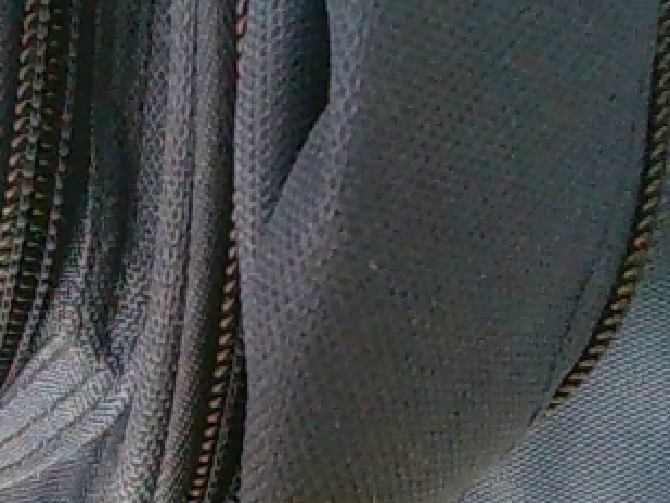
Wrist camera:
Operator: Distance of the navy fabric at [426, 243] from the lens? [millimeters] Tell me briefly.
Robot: The navy fabric at [426, 243] sits 71 mm from the camera.
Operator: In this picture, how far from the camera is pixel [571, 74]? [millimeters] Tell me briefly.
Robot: Relative to the camera, pixel [571, 74] sits at a depth of 76 mm.
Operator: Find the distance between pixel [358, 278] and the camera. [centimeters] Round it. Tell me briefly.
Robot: The depth of pixel [358, 278] is 7 cm.
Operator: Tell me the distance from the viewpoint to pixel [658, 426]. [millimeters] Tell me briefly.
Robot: Pixel [658, 426] sits 142 mm from the camera.
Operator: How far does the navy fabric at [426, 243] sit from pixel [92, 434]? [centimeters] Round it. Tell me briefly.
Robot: Pixel [92, 434] and the navy fabric at [426, 243] sit about 5 cm from each other.
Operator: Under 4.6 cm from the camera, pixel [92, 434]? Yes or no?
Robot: no
